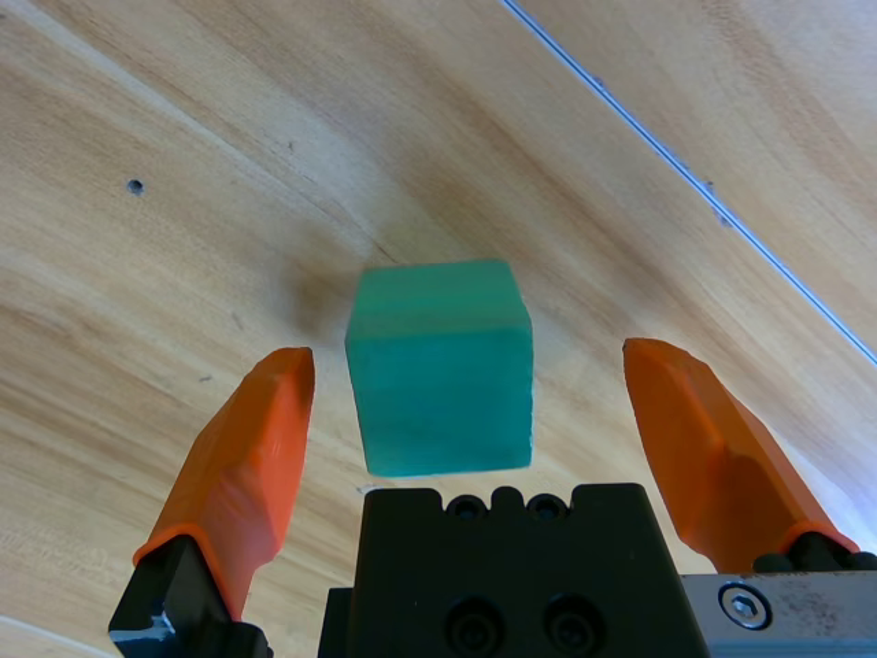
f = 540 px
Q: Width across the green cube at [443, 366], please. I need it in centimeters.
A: I'd estimate 3.9cm.
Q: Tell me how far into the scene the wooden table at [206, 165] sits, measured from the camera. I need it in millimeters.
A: 135mm, roughly.
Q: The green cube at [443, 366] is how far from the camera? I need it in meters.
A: 0.117m from the camera.
